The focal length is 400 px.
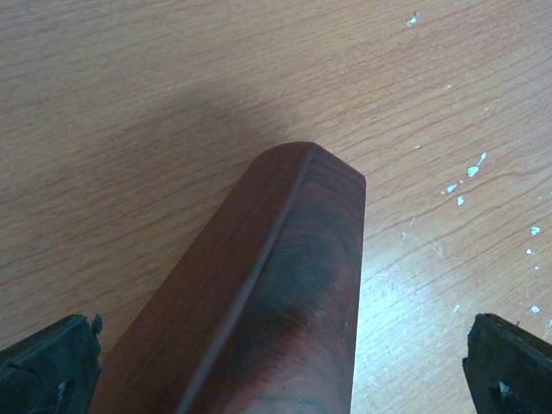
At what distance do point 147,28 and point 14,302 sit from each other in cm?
10.4

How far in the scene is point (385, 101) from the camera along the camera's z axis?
174 millimetres

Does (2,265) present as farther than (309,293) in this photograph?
Yes

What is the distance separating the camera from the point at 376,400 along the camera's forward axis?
19.2 centimetres

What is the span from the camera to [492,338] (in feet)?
0.274

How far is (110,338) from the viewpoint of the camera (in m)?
0.143

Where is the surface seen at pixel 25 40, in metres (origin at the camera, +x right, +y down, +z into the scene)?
(-0.080, -0.053, 0.123)

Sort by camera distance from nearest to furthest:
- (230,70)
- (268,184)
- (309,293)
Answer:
(309,293), (268,184), (230,70)

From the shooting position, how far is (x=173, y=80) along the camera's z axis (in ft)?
0.463

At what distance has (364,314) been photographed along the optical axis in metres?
0.184

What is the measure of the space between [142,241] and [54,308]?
37 millimetres

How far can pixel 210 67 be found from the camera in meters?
0.145

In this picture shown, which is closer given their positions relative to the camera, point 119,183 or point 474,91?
point 119,183

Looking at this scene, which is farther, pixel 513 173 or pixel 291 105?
pixel 513 173

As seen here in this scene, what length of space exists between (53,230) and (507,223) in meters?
0.215

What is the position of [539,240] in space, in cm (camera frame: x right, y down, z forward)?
(14.9, 1.9, 22.2)

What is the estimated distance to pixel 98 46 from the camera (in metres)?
0.131

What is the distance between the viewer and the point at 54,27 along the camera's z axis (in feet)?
0.412

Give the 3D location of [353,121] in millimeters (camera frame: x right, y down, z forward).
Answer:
(34, -37, 170)

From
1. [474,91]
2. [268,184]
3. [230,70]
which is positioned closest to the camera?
[268,184]

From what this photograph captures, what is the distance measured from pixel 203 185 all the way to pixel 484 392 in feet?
0.355

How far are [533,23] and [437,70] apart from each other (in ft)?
0.228

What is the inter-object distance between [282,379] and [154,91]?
4.13 inches
